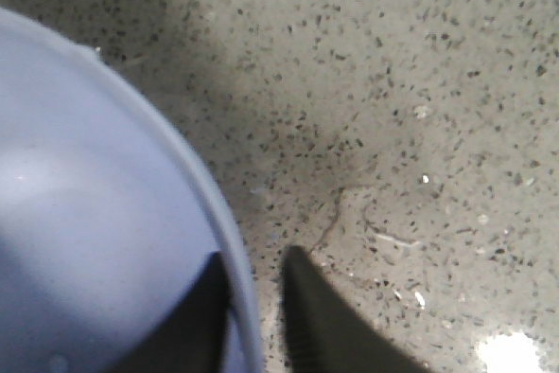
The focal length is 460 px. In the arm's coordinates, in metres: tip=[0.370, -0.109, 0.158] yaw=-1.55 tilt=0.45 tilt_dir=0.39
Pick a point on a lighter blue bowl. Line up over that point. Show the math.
Lighter blue bowl: pixel (66, 224)
Where the gripper would land: (262, 283)
Gap right in the image ≈ -0.072 m
Gap up in the image ≈ 0.013 m
Image right, in the arm's axes = (cos(yaw), sin(yaw)) = (cos(-1.55), sin(-1.55)) = (0.021, -1.000)
Image up, in the arm's axes = (-sin(yaw), cos(yaw)) = (1.000, 0.021)
Move = gap right × image right + gap up × image up = -0.072 × (0.021, -1.000) + 0.013 × (1.000, 0.021) = (0.011, 0.072) m
New position = tip + move = (0.370, -0.109) + (0.011, 0.072) = (0.381, -0.037) m
Distance to move = √(0.011² + 0.072²) = 0.073 m
Already lined up (within 0.02 m)? 0.073 ≥ 0.02, so no
